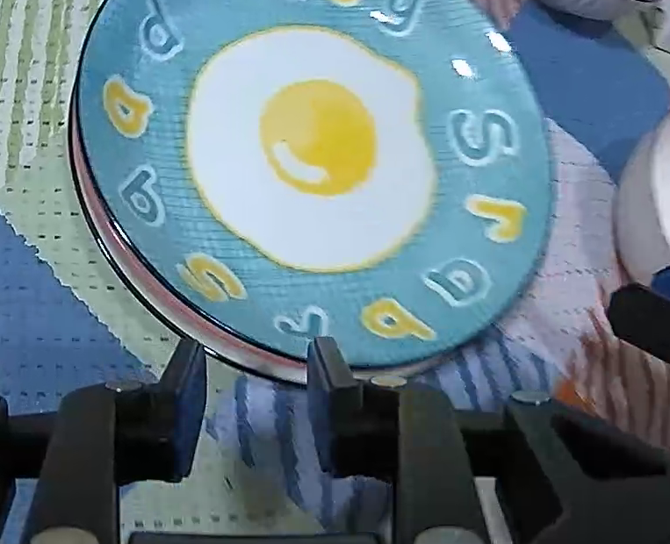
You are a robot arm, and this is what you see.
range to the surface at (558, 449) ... 0.085m
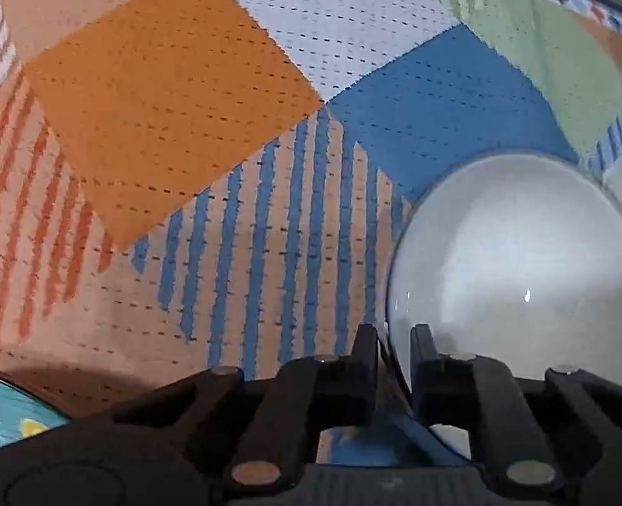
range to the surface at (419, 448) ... 0.185m
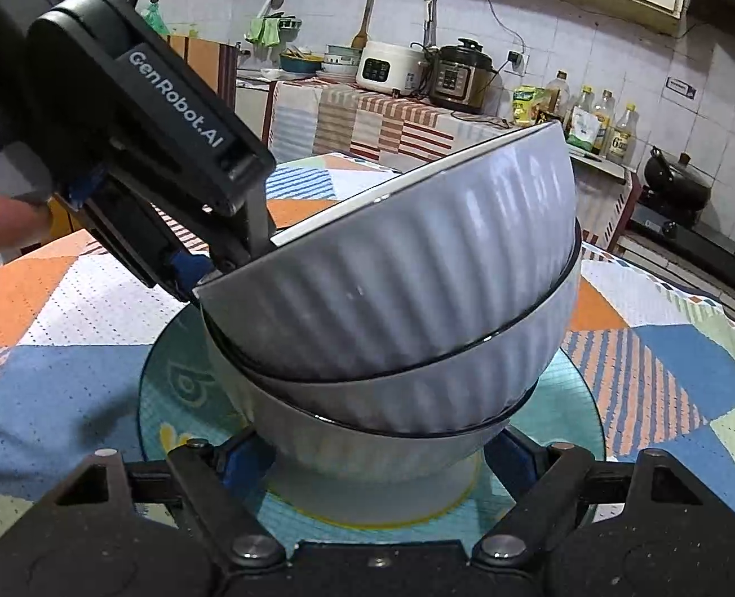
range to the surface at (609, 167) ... 1.087m
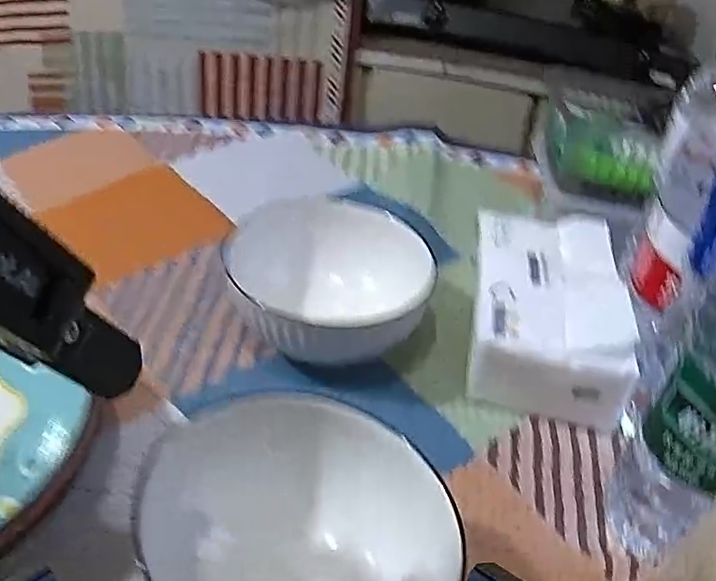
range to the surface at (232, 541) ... 0.273m
